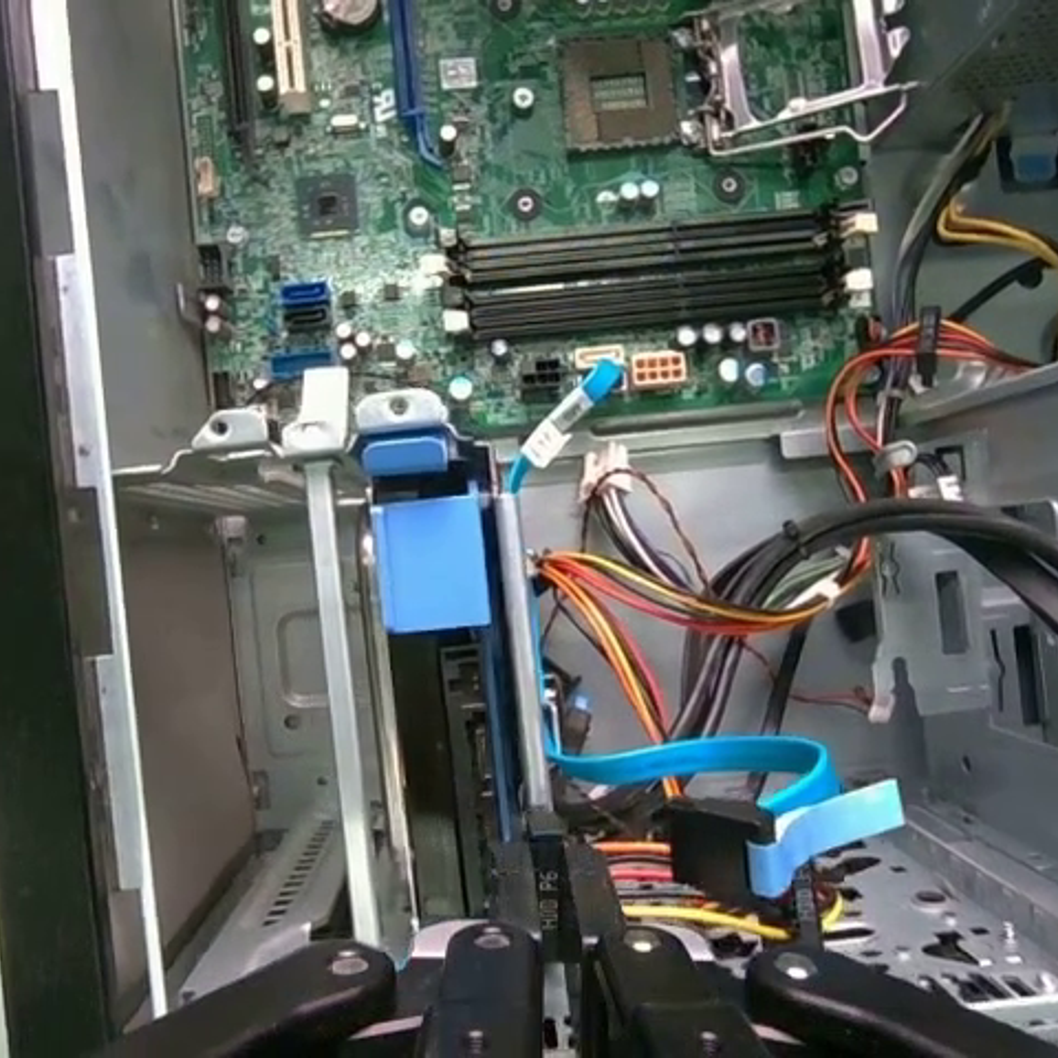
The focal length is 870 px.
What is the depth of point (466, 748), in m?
0.18
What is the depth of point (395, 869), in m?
0.18
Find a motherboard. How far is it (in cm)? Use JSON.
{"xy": [470, 199], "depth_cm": 31.5}
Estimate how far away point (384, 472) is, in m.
0.17
